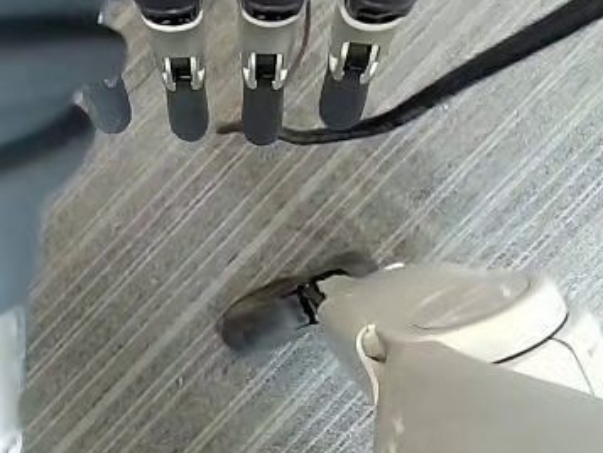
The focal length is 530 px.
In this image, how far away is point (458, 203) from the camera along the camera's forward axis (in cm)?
61.4

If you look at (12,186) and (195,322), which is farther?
(195,322)

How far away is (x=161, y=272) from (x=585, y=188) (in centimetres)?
47.0

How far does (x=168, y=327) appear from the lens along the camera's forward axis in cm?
58.1

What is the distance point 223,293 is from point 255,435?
16.1cm

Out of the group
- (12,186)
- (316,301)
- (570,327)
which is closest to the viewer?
(12,186)

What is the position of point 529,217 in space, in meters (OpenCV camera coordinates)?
(0.242, -0.010, 0.623)

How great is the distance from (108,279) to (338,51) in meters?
0.470

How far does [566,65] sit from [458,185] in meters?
0.173

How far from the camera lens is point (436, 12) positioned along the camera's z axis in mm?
609

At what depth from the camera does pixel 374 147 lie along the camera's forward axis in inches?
23.76

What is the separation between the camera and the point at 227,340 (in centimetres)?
58.4

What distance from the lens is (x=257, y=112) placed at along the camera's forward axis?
0.229 metres

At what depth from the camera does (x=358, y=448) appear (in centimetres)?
60.7

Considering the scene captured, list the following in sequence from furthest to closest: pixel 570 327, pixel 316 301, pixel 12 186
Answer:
pixel 316 301 > pixel 570 327 > pixel 12 186

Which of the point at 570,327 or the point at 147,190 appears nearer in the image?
the point at 570,327

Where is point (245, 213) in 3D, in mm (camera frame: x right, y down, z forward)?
(-63, -14, 589)

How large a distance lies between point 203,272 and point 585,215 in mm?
417

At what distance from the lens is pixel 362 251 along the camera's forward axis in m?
0.603

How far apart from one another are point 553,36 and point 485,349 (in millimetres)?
154

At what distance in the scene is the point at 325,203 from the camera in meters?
0.598

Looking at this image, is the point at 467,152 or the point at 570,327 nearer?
the point at 570,327

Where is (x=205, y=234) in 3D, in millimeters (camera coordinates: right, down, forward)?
(-108, 9, 584)
